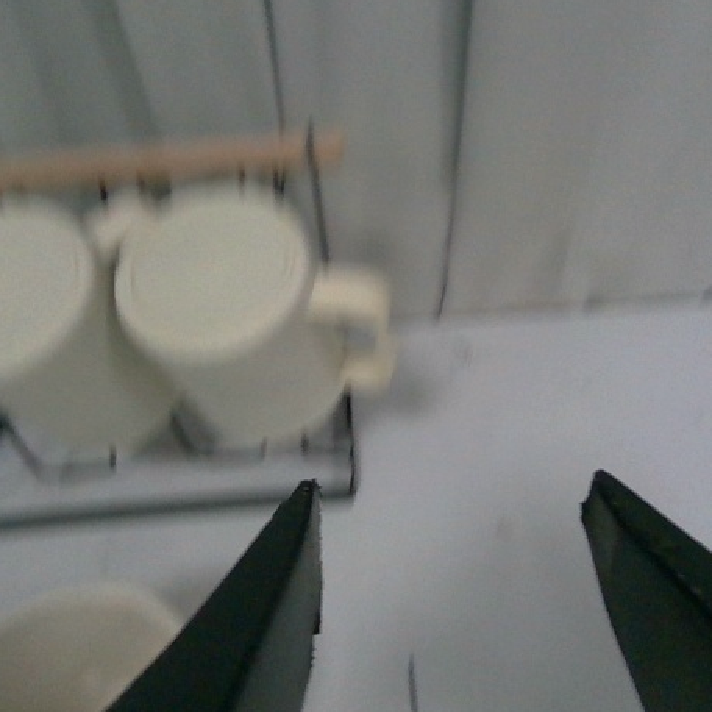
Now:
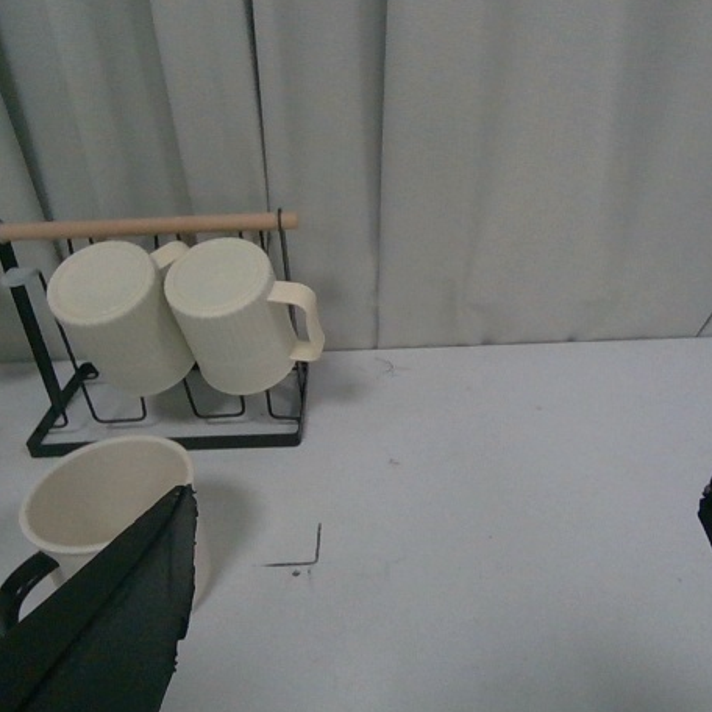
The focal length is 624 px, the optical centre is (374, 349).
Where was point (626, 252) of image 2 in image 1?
out of view
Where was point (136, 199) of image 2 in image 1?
[60, 116]
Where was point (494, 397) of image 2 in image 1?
[628, 397]
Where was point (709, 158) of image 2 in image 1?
out of view
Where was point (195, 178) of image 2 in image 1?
[156, 76]
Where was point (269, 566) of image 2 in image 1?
out of view
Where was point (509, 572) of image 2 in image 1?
out of view
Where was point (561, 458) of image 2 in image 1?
out of view
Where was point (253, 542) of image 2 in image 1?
[308, 702]
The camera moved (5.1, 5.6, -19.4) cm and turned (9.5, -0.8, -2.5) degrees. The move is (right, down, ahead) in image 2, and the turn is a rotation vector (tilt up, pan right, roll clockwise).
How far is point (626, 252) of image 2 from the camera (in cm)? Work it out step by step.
Match in image 1: out of view, so can't triangulate
Depth ≈ 57.1 cm
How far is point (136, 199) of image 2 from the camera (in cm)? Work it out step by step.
Match in image 1: (60, 116)
Lens distortion: small
Corrected for the turn = (60, 116) rotated by (-9.5, 0.8, 2.5) degrees = (93, 217)
Parallax in x = 93 − 136 = -43 px
Pixels from centre = 93 − 374 = -281 px
Depth = (focal length × move right − pixels from centre × move ahead) / parallax = (624 × 5.1 − (-281) × (-19.4)) / (-43) = (3182.4 − 5451.4) / (-43) = -2269 / (-43) = 52.8 cm
